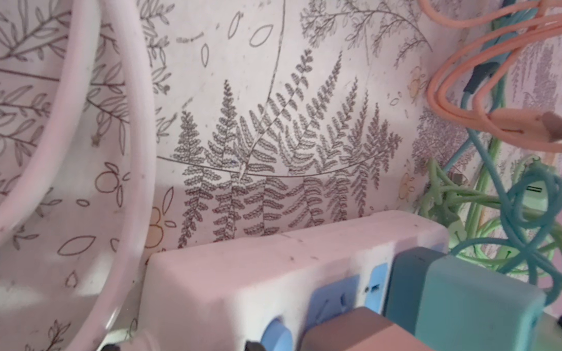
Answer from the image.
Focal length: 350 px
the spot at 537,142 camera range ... 18.9 centimeters
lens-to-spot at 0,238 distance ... 7.0 centimeters
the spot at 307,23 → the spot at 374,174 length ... 10.0 centimeters
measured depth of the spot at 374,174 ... 21.6 centimeters
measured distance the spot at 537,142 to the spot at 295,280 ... 13.2 centimeters
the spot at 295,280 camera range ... 12.1 centimeters
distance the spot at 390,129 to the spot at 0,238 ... 19.6 centimeters
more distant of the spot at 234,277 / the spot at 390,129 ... the spot at 390,129
